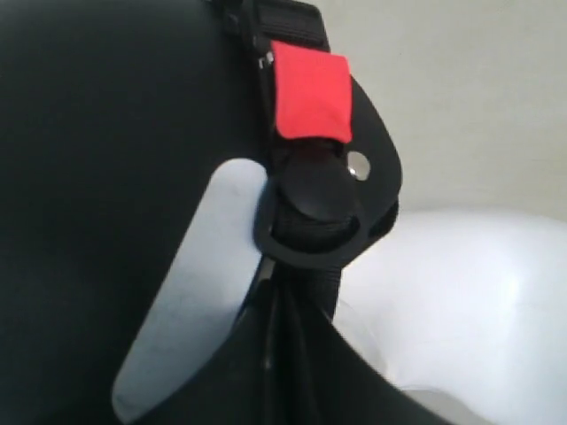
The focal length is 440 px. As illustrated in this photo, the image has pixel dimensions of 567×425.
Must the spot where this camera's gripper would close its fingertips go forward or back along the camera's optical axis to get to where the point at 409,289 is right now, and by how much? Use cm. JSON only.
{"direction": "forward", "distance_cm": 16.4}

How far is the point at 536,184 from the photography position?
0.365m

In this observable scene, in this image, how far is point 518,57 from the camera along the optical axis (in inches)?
16.12

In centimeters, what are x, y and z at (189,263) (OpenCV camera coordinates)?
(-2.2, 1.7, 10.5)

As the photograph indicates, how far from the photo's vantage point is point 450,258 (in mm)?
284

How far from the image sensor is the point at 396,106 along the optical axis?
0.543 meters

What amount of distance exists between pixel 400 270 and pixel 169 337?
0.216m

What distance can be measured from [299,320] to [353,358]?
16mm

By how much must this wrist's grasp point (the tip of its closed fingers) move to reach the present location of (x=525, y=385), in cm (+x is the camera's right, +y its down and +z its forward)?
(14.6, 8.3, 14.4)

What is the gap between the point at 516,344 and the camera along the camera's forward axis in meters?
0.262

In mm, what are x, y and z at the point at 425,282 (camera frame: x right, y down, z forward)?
(92, 57, 283)

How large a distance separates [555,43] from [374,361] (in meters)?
0.312

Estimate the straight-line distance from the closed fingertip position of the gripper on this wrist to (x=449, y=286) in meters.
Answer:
0.192

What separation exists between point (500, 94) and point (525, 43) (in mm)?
49

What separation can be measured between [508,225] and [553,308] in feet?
0.192

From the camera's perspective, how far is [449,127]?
0.463 m

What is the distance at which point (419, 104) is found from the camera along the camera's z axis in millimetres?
510

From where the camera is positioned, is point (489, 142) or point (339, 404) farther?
point (489, 142)

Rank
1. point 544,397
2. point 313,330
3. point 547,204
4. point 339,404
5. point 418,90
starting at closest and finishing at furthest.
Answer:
point 339,404
point 313,330
point 544,397
point 547,204
point 418,90

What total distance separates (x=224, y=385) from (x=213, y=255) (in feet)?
0.138

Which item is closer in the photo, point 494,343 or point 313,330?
point 313,330

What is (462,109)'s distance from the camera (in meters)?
0.455

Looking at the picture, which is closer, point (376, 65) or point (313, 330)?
point (313, 330)

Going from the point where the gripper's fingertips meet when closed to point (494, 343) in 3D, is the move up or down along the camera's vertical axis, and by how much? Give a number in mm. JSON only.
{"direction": "down", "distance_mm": 58}

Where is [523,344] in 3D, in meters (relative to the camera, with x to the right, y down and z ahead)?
(0.142, 0.089, 0.260)

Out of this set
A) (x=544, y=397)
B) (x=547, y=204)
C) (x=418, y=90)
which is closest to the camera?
(x=544, y=397)

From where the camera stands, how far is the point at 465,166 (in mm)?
432
